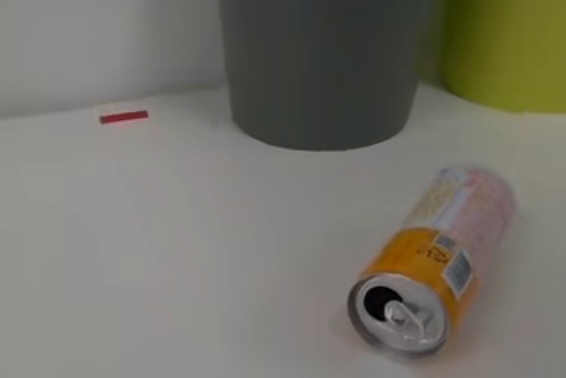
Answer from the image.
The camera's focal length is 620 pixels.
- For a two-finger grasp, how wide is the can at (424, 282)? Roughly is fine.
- approximately 0.05 metres
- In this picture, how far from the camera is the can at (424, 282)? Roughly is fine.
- approximately 0.29 metres
